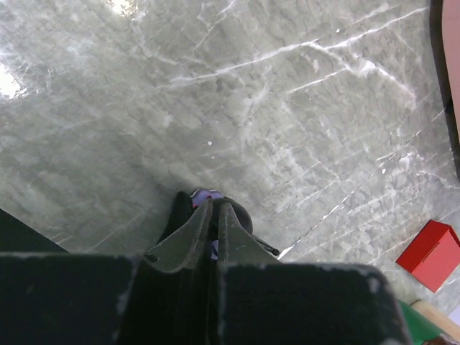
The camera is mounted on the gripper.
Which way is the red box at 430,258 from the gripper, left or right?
right

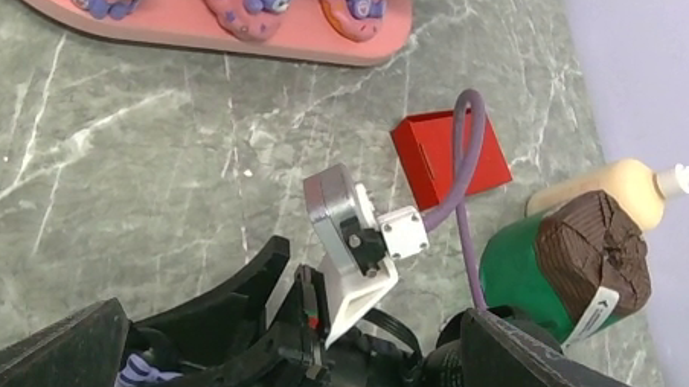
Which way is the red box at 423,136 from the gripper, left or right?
right

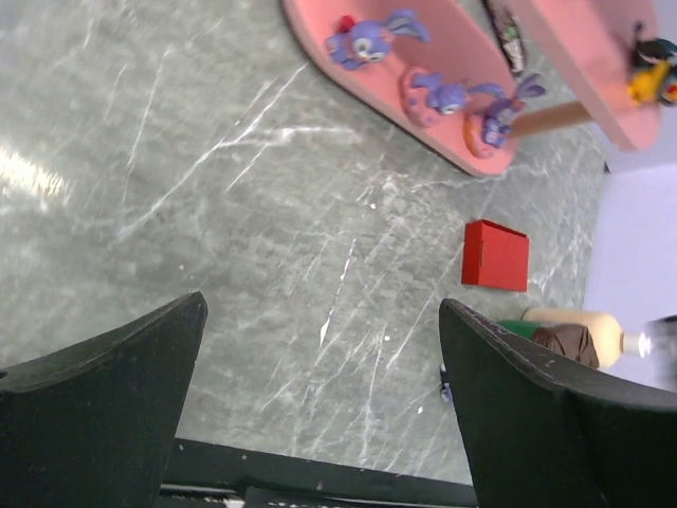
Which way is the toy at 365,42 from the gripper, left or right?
right

